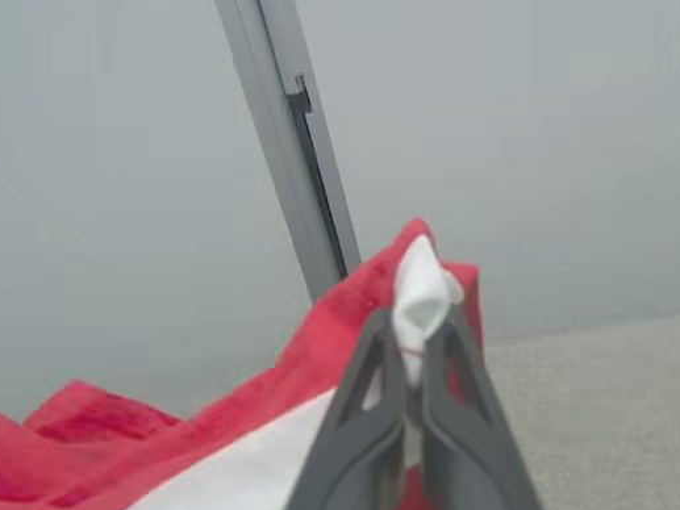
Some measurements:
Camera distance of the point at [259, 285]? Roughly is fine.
The point at [259, 285] sits about 74 cm away.
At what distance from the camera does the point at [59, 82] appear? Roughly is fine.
I'd estimate 66 cm.
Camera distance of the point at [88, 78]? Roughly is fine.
Roughly 66 cm.
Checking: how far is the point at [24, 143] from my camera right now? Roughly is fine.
I'd say 70 cm.
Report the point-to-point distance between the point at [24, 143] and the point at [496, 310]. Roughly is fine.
About 52 cm.
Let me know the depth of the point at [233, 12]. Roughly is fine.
The depth is 62 cm.
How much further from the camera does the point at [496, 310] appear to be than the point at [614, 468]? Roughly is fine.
About 45 cm.
